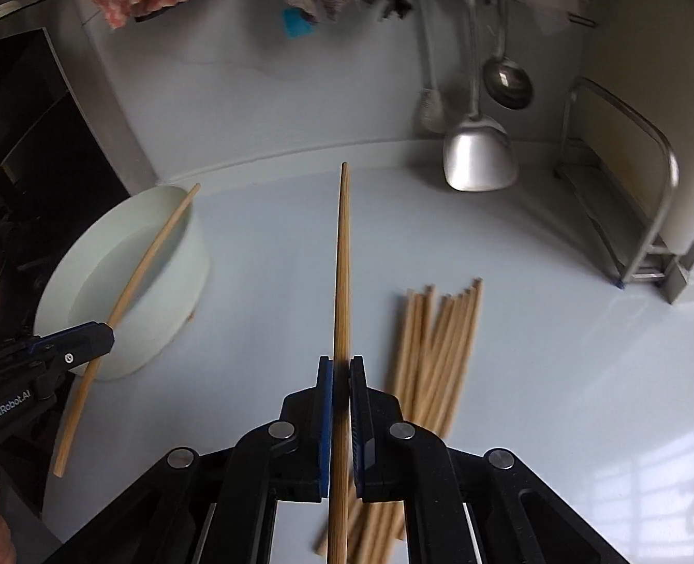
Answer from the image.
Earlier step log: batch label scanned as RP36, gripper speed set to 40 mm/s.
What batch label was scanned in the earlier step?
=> The batch label scanned was RP36.
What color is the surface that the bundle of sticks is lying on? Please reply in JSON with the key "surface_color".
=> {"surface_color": "white"}
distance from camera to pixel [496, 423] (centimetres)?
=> 20.5 centimeters.
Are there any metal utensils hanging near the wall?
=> Yes, there are.
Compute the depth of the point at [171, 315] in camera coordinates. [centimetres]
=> 28.5 centimeters.
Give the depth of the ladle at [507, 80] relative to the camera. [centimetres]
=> 27.4 centimeters.
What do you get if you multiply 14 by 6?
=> Multiplying 14 by 6 gives 84.
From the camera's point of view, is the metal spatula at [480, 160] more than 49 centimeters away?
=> No.
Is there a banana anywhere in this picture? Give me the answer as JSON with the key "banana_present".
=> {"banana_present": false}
